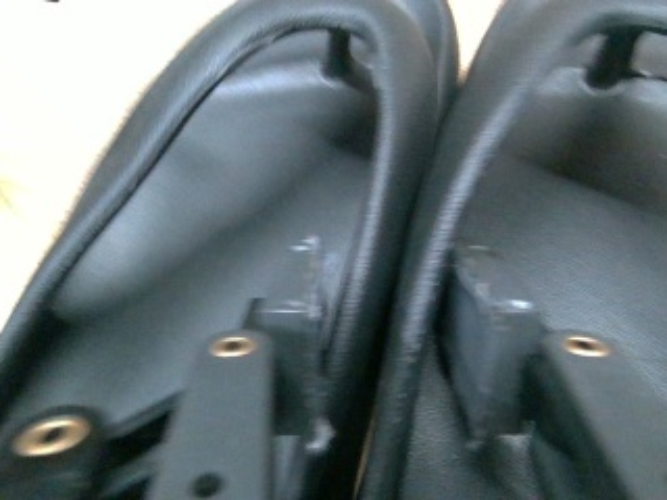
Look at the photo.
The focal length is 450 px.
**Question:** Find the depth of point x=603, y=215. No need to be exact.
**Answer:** Approximately 116 millimeters.

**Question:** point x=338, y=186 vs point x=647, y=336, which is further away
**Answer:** It's point x=338, y=186.

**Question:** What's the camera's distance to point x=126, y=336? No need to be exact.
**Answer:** 128 millimeters.

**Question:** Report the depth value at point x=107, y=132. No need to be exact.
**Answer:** Depth: 212 millimeters.

